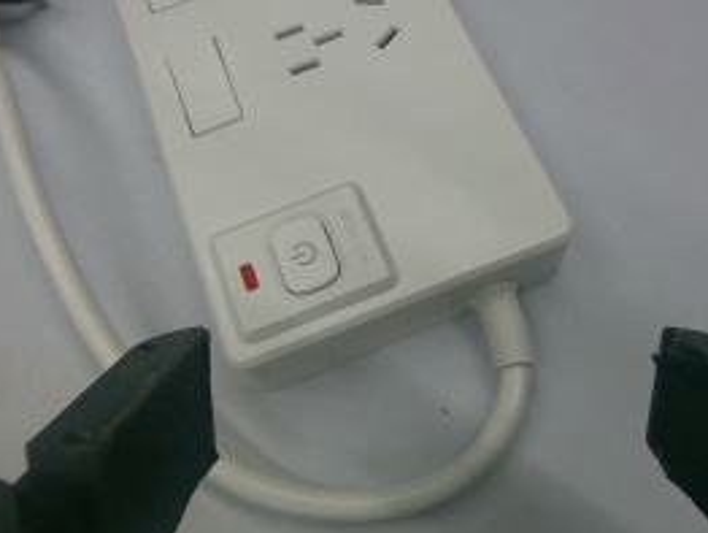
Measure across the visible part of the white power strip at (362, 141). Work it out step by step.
True size ~ 8.2 cm
Edges: (179, 198), (500, 100)
Size in the image = sqrt((500 - 179)**2 + (198 - 100)**2) = 336 px
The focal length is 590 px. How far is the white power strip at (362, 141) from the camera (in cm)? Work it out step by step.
Distance = focal length * true size / size in the image = 590 * 8.2 / 336 = 14.4 cm
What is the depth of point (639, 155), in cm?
16.3
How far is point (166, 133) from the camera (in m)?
0.151
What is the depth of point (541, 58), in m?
0.175
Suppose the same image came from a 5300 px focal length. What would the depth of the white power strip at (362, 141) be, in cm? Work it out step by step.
Distance = focal length * true size / size in the image = 5300 * 8.2 / 336 = 129.3 cm
